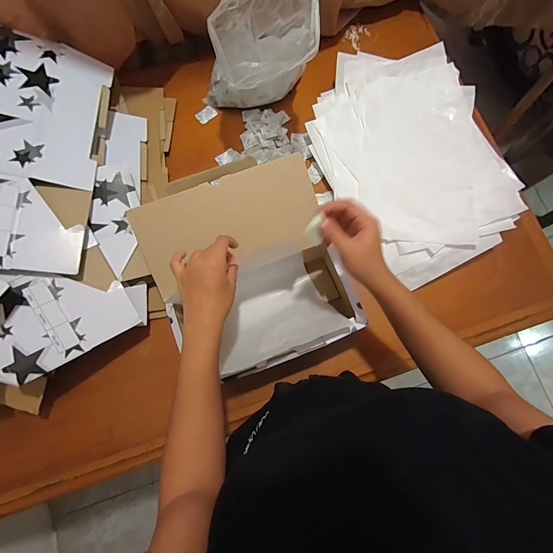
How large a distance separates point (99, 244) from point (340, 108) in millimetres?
517

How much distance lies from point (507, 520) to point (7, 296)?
73.3cm

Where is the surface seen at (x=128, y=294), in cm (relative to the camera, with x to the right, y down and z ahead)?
(-25.1, 3.1, 52.9)

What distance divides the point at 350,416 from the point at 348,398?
25 millimetres

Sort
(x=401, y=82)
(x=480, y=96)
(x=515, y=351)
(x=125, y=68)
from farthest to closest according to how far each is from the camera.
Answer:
(x=480, y=96)
(x=515, y=351)
(x=125, y=68)
(x=401, y=82)

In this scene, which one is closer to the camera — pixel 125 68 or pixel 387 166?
pixel 387 166

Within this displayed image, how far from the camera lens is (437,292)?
1.885ft

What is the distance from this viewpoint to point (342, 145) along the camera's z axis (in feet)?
1.989

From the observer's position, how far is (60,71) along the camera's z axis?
1.815 feet

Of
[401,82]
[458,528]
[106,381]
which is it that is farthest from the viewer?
[401,82]

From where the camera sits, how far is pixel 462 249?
0.551 metres

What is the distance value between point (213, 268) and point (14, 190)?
1.153 feet

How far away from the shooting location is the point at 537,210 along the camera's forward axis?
4.806 feet

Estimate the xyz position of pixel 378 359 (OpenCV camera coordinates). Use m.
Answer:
(0.194, 0.159, 0.574)

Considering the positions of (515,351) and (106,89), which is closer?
(106,89)

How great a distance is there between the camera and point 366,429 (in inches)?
17.71

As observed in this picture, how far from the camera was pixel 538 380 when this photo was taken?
1252 millimetres

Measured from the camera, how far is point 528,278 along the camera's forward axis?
1.894ft

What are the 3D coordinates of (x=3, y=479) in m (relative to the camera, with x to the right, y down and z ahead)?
(-0.469, 0.349, 0.526)

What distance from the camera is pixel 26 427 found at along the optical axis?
54.2cm

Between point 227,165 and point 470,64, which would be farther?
point 470,64

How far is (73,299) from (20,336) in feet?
0.276

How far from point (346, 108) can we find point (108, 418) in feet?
2.455
